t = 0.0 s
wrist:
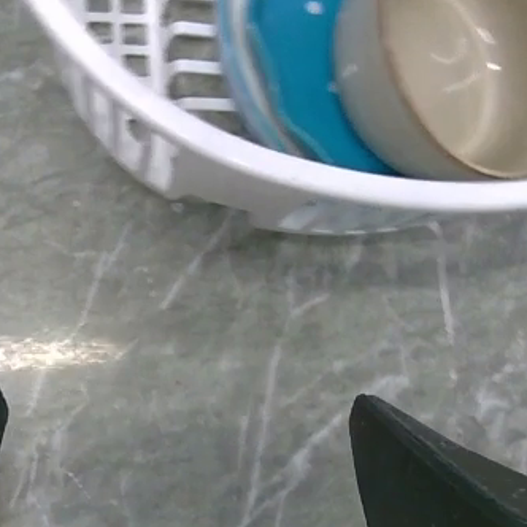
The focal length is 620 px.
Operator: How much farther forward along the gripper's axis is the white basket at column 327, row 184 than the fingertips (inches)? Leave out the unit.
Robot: 4.8
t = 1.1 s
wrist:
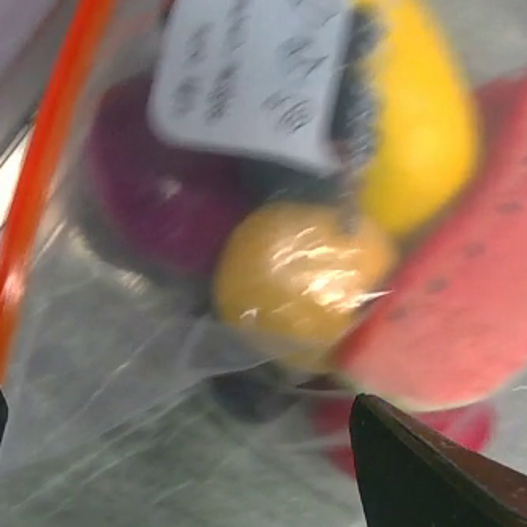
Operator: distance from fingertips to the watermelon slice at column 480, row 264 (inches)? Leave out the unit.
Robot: 4.9
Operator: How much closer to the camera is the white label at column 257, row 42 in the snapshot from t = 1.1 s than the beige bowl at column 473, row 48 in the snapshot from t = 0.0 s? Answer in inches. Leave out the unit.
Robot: 7.1
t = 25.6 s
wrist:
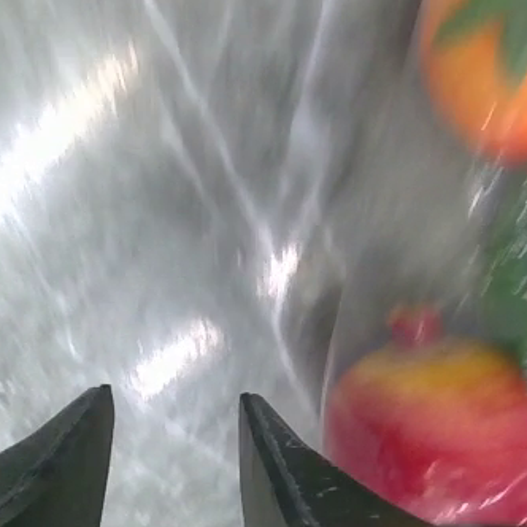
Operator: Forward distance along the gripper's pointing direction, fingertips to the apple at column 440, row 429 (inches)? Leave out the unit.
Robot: 0.3
